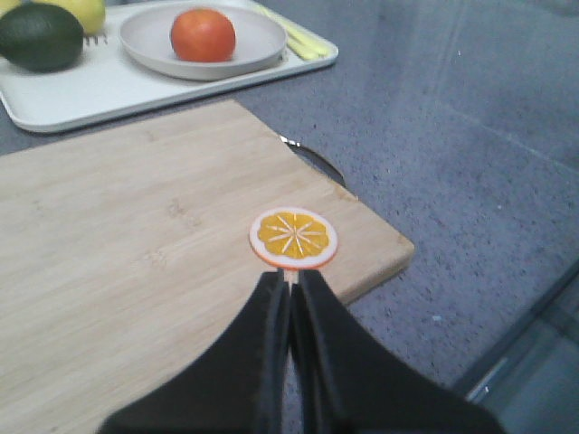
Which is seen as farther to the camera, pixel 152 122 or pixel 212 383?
pixel 152 122

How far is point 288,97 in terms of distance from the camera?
489mm

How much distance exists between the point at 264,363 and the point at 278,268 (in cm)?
20.1

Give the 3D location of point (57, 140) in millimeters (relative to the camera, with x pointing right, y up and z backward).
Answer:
(-205, 50, -393)

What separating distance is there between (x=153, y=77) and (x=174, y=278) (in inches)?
12.17

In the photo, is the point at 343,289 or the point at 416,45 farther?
the point at 416,45

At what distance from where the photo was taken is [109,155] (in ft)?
1.16

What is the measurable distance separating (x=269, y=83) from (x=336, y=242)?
10.99 inches

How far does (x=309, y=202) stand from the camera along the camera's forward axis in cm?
32.4

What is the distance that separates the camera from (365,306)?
0.899 feet

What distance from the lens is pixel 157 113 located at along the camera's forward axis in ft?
1.45

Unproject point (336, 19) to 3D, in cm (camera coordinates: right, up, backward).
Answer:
(7.3, 28.3, -71.1)

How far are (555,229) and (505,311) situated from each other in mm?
105

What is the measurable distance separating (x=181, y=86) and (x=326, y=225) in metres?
0.27

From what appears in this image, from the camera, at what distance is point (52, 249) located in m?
0.28

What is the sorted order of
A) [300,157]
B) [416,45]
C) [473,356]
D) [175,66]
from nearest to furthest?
1. [473,356]
2. [300,157]
3. [175,66]
4. [416,45]

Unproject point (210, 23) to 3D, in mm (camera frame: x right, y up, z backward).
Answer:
(-86, 187, -480)

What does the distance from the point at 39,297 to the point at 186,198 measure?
4.38 inches

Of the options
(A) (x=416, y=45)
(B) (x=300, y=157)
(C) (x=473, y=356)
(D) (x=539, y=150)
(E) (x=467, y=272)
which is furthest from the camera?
(A) (x=416, y=45)

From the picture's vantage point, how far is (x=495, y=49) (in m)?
0.65

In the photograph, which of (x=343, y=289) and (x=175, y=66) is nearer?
(x=343, y=289)

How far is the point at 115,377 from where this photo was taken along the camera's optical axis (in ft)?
0.71

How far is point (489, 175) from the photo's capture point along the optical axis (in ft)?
1.29
